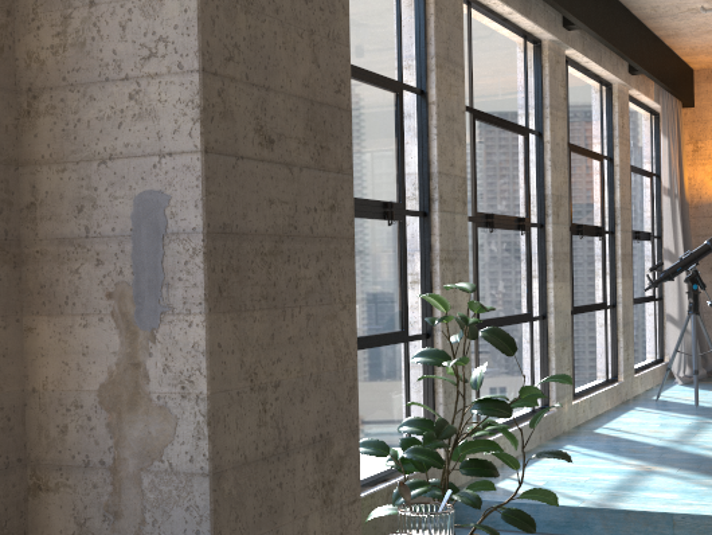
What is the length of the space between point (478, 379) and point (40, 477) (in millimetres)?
2238

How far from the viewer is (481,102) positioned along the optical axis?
707 centimetres

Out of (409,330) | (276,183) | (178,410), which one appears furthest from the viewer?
(409,330)

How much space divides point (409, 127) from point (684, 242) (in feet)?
22.6

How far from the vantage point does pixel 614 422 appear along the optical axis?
8844mm

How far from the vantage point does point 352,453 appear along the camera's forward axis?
371 centimetres

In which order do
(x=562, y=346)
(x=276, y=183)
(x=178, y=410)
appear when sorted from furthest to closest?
1. (x=562, y=346)
2. (x=276, y=183)
3. (x=178, y=410)

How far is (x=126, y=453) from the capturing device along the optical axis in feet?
9.93

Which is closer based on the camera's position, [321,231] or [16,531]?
[16,531]

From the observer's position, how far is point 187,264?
2950 millimetres

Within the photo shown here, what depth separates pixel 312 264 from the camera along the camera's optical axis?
3478mm

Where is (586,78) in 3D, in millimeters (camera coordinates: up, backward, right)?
(1485, -9529, 1809)

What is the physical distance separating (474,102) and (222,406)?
431 centimetres

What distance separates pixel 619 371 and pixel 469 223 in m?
3.97

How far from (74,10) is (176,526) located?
4.45ft

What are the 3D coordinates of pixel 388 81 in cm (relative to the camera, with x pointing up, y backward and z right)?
(89, -574, 16)

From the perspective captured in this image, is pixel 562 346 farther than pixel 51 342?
Yes

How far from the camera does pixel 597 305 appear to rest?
9671 millimetres

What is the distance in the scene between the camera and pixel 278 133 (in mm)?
3304

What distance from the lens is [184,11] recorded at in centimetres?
295

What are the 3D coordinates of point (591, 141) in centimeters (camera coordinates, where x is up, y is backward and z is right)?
(100, -965, 188)

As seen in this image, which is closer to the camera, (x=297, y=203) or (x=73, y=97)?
(x=73, y=97)

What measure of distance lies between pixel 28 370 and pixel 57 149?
595 millimetres
